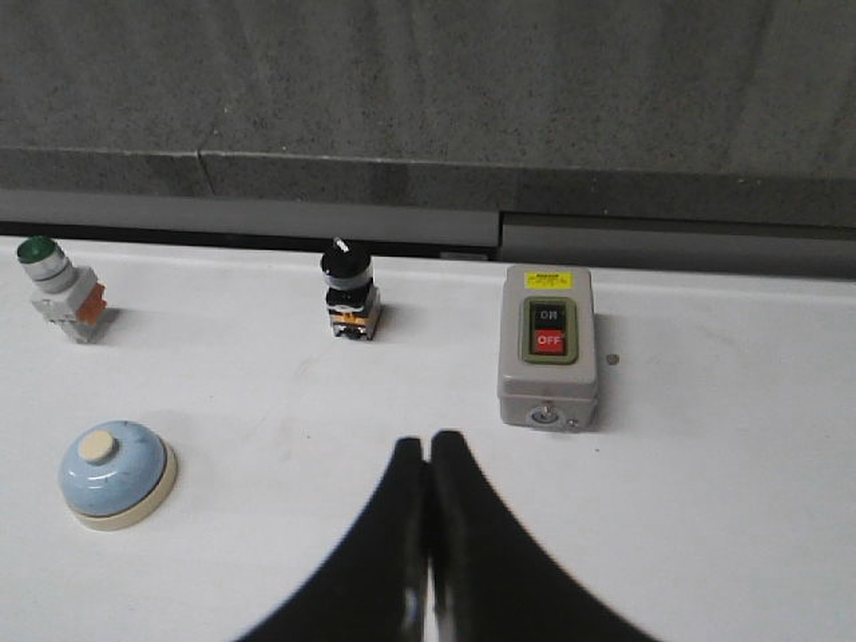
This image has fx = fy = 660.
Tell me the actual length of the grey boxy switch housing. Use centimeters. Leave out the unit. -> 11.0
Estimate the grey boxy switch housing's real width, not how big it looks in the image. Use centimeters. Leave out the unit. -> 5.6
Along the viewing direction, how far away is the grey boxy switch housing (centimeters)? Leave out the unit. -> 38.7
